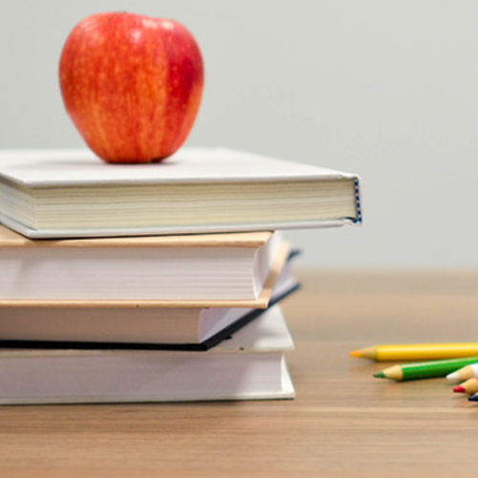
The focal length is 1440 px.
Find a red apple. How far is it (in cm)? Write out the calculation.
Position in the image: (132, 85)
Edges: (107, 12), (157, 160)
Size in pixels = √((157 − 107)² + (160 − 12)²) = 156 px
Actual size ≈ 7.9 cm
Distance from the camera = focal length × actual size / size in pixels = 1440 × 7.9 / 156 = 72.9 cm
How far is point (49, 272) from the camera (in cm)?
64.0
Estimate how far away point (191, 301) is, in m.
0.630
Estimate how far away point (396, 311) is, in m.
0.841
